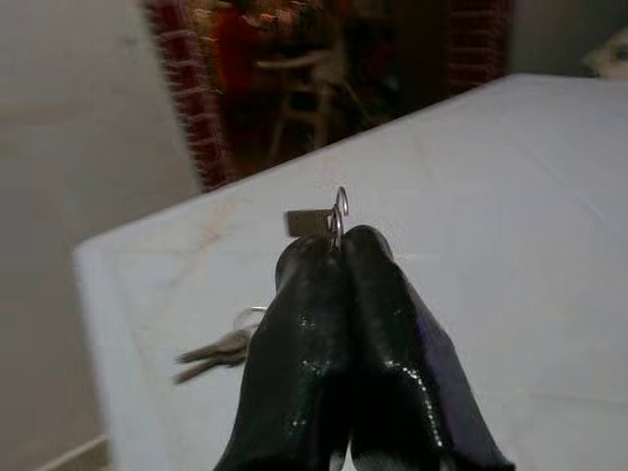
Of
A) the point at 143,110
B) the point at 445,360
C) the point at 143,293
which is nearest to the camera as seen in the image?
the point at 445,360

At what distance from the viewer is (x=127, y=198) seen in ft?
2.679

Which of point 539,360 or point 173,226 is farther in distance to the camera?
point 173,226

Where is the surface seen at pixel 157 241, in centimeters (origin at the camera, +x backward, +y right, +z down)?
(-40.9, -16.2, 1.4)

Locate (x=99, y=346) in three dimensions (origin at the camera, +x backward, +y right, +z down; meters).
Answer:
(-0.276, -0.150, 0.084)

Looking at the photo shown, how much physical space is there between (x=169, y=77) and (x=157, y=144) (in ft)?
0.447

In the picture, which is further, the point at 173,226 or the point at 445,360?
the point at 173,226

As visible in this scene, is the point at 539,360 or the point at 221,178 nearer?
the point at 539,360

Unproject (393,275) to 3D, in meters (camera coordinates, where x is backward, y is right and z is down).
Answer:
(-0.073, 0.015, 0.009)

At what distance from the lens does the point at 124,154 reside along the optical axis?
800 mm

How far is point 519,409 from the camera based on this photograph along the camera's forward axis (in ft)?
0.597

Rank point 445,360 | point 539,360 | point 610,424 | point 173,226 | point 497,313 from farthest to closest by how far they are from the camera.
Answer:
point 173,226 > point 497,313 > point 539,360 > point 610,424 > point 445,360

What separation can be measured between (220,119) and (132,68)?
19.0 cm

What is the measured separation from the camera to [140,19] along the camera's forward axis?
77.9 cm

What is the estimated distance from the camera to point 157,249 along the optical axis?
393 mm

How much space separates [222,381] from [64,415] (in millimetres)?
871

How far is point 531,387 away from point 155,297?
0.872 ft

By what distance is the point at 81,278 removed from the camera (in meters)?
0.369

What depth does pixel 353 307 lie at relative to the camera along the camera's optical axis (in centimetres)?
6.8

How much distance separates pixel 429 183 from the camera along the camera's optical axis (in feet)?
1.370

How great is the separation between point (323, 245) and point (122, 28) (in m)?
0.885

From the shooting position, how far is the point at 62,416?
866 mm

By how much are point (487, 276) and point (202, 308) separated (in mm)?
204
